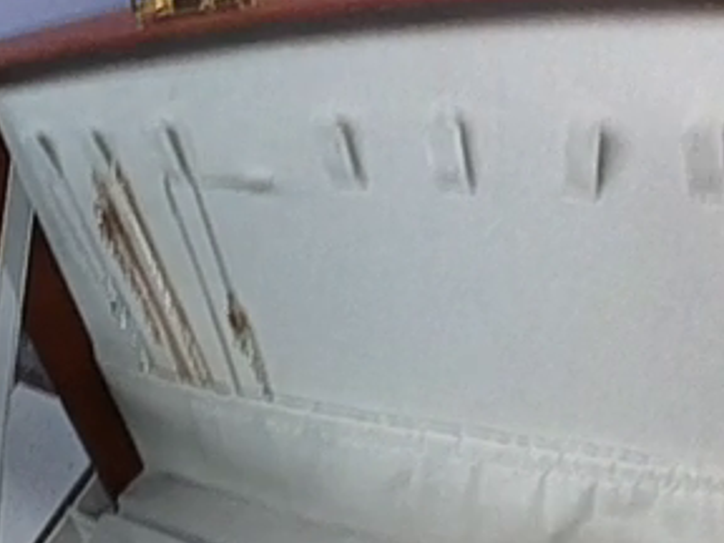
Which is more close to camera, point (147, 79) or point (488, 189)? Answer in a sentence. Between point (147, 79) and point (488, 189), the one more in the foreground is point (488, 189).
Which is more close to camera, point (207, 519) or point (438, 207)? Answer in a sentence. Between point (207, 519) and point (438, 207), the one more in the foreground is point (438, 207).
Which is more close to camera, point (612, 6) or point (33, 529)? Answer in a sentence. Between point (612, 6) and point (33, 529), the one more in the foreground is point (612, 6).
Is point (383, 270) less than 90mm out from the lens? Reply YES or NO. NO
Q: distance between point (33, 529) and point (438, 207), in millimetres? Roughly is fine. Answer in a sentence. The distance from point (33, 529) to point (438, 207) is 269mm.
What distance separates point (207, 519) from point (383, 270), in millimetres? Roughly is fine. Answer in a sentence. As the crow flies, point (207, 519) to point (383, 270) is 129mm.
